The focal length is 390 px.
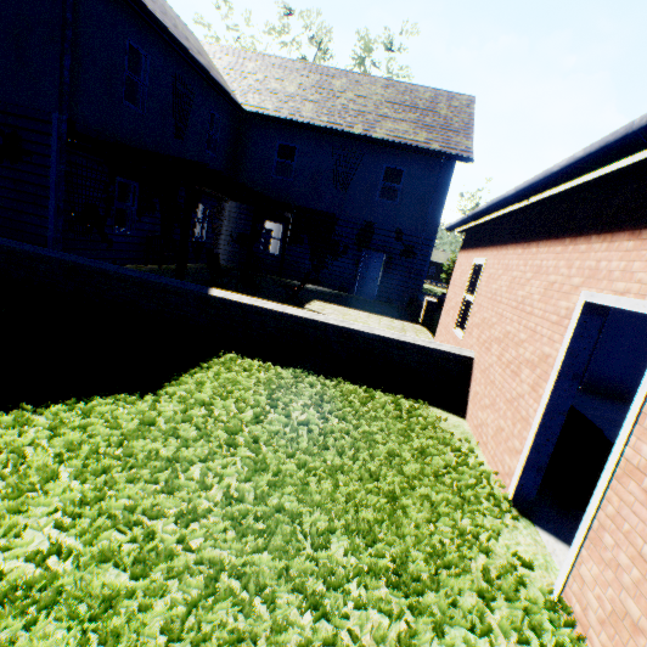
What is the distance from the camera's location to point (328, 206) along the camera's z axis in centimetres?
1860

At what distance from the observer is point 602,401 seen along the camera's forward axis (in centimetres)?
901

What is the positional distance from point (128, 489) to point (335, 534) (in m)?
1.53

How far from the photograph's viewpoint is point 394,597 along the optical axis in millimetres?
2385

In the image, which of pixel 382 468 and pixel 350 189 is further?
pixel 350 189

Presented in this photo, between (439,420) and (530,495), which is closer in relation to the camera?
(530,495)

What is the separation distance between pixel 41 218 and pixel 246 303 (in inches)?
263

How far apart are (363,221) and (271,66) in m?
10.6

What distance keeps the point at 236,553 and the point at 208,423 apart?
1723 millimetres

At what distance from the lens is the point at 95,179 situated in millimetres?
10925

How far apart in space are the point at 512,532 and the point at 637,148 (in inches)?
126

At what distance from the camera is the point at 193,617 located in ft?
6.72

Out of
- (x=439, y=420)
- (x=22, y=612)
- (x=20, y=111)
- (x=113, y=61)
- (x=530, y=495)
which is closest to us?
(x=22, y=612)

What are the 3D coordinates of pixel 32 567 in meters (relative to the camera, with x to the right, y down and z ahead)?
(-1.62, 1.37, 2.18)

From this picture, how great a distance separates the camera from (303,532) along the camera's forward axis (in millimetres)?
2755

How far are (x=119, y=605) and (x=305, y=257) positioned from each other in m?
17.8

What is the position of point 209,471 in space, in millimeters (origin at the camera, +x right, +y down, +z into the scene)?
(-931, 1227, 3198)

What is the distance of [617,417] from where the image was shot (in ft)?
26.0

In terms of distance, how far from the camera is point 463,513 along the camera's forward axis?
335 centimetres

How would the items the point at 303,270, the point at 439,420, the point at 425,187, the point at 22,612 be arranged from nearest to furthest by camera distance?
the point at 22,612, the point at 439,420, the point at 425,187, the point at 303,270

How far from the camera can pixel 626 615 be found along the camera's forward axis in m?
2.02

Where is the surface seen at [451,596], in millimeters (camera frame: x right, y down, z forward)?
(841, 1788, 2396)

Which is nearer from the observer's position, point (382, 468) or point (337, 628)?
point (337, 628)
